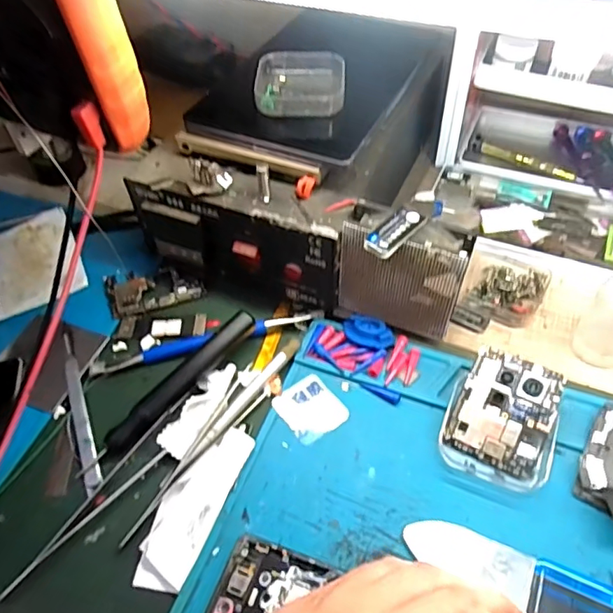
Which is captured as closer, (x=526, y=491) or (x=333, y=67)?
(x=526, y=491)

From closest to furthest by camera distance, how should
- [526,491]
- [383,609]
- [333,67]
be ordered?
[383,609], [526,491], [333,67]

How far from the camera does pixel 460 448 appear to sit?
12.48 inches

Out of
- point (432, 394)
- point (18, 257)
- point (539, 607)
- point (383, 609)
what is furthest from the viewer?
point (18, 257)

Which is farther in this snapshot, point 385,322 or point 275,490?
point 385,322

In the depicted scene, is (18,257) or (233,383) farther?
(18,257)

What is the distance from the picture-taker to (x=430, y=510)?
299mm

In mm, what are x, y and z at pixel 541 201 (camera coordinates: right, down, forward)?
(204, -91, 454)

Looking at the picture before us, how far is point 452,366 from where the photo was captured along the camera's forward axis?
354 mm

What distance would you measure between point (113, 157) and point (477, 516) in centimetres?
40.3

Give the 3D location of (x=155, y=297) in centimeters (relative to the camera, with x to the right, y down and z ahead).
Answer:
(-11.6, -0.7, 40.3)

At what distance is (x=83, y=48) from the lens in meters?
0.250

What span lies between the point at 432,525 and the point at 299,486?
78 millimetres

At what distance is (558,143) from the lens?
51.6cm

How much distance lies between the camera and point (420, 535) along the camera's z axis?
0.287 meters

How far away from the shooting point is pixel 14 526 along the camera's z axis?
0.301 metres

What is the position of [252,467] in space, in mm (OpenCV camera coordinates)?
(-32, 98, 318)

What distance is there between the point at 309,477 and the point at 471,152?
1.150ft

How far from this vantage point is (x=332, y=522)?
0.298 metres

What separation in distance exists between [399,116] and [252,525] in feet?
1.024

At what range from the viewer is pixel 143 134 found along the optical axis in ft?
1.000

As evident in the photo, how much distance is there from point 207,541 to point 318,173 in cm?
23.2

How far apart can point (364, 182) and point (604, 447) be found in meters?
0.222
